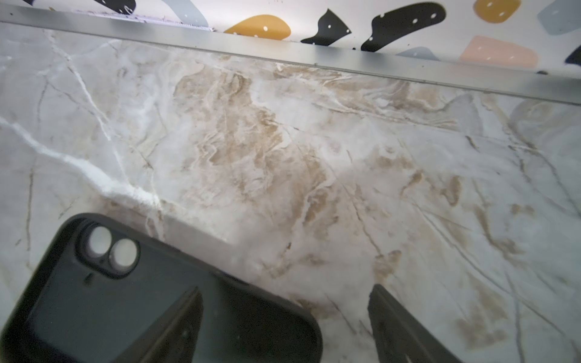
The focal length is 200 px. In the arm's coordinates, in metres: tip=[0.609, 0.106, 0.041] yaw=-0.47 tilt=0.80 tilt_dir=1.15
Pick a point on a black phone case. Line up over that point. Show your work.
Black phone case: at (83, 313)
Where the gripper would land: (286, 290)
Error right in the picture ≈ -0.109 m
Error up in the picture ≈ -0.011 m
Picture right, in the arm's axes = (cos(yaw), sin(yaw)) = (cos(-0.47), sin(-0.47)) = (0.892, -0.453)
Picture up, in the arm's axes = (-sin(yaw), cos(yaw)) = (0.453, 0.892)
Move = error right * picture right + error up * picture up = -0.109 * (0.892, -0.453) + (-0.011) * (0.453, 0.892) = (-0.102, 0.040) m
Goal = tip + move = (0.609, 0.106) + (-0.102, 0.040) = (0.507, 0.146) m
Length of the move = sqrt((-0.102)^2 + 0.040^2) = 0.110 m
Lined up already (within 0.02 m)? 0.110 >= 0.02, so no
